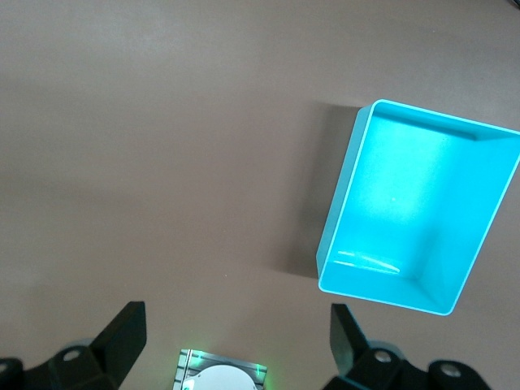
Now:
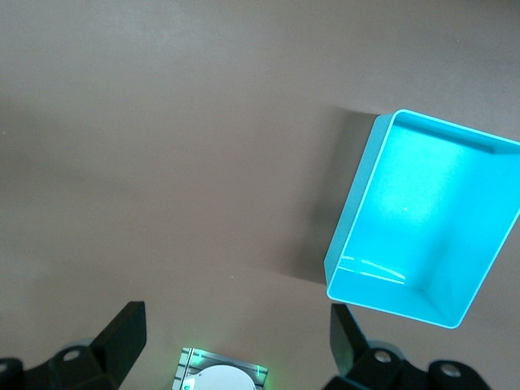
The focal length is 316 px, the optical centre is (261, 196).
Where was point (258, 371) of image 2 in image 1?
[258, 370]
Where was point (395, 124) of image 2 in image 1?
[374, 115]
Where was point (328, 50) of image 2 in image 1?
[307, 47]
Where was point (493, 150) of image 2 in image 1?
[476, 137]
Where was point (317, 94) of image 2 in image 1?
[299, 90]
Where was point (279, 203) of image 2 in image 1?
[268, 200]
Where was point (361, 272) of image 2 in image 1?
[354, 265]
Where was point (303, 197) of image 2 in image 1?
[291, 193]
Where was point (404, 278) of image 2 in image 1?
[397, 269]
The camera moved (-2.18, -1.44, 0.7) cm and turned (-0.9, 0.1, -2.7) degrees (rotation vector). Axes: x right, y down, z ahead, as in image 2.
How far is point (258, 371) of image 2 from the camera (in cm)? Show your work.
In image 1: (258, 370)
Lens distortion: small
Without the rotation = (258, 370) rotated by (0.9, -0.1, 2.7) degrees = (249, 363)
Disparity in x = 249 − 258 = -9 px, too small to triangulate
Estimated depth ≈ 70.3 cm
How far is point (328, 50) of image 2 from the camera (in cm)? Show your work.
In image 1: (307, 47)
Lens distortion: small
Without the rotation = (307, 47) rotated by (0.9, -0.1, 2.7) degrees = (314, 43)
Disparity in x = 314 − 328 = -14 px
Pixels from centre = 314 − 261 = 53 px
Depth = (focal length × move right − pixels from centre × move ahead) ÷ disparity = (316 × (-2.18) − 53 × 0.7) ÷ (-14) = (-688.88 − 37.1) ÷ (-14) = -725.98 ÷ (-14) = 51.9 cm
